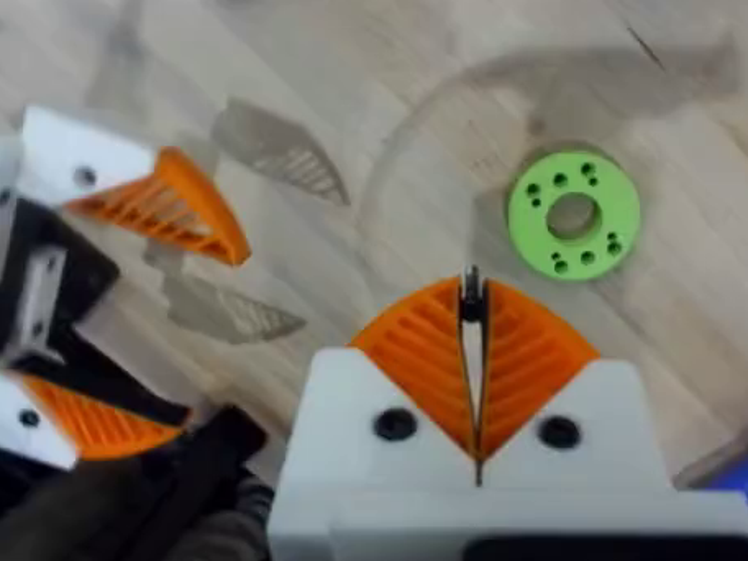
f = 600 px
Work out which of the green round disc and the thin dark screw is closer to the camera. The thin dark screw is the nearer one.
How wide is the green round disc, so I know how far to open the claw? 8.8 cm or so.
